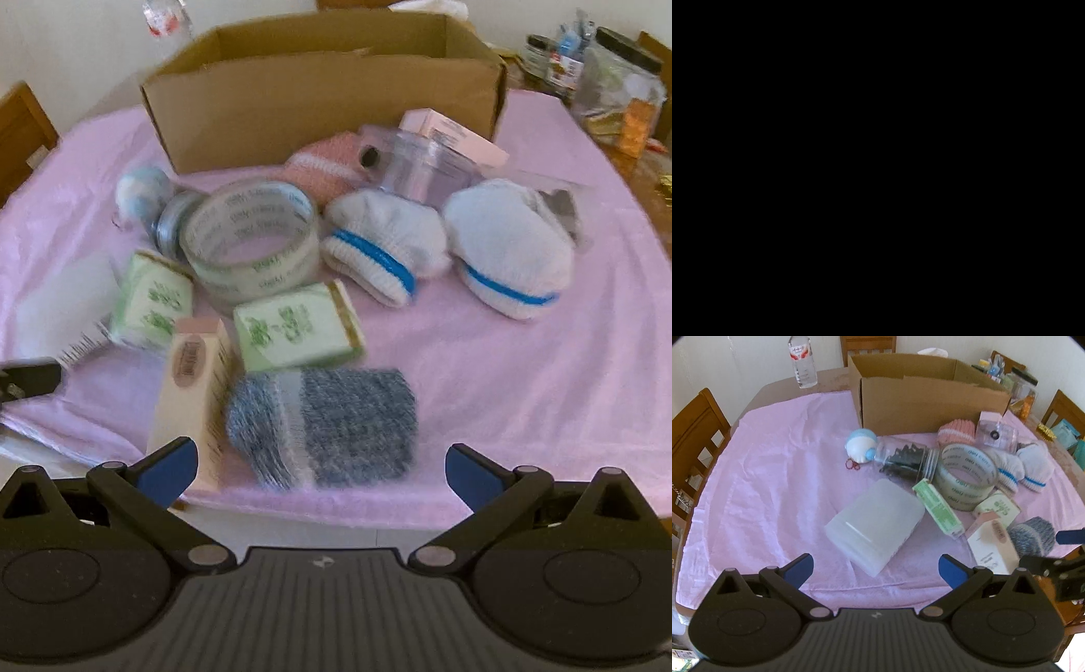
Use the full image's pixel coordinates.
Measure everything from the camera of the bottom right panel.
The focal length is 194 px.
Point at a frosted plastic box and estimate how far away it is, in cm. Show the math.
Location: (875, 524)
Opposite edges: (851, 502), (902, 545)
Size in the image = √((902 - 851)² + (545 - 502)²) = 67 px
True size ≈ 6.3 cm
Distance = focal length × true size / size in the image = 194 × 6.3 / 67 = 18.2 cm
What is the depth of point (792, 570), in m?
0.10
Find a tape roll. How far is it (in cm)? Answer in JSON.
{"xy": [966, 476], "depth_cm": 26.4}
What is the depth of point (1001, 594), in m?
0.06
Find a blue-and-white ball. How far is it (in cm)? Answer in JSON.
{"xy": [860, 446], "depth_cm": 24.3}
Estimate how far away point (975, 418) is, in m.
0.29
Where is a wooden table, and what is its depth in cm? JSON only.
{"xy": [775, 388], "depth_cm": 51.3}
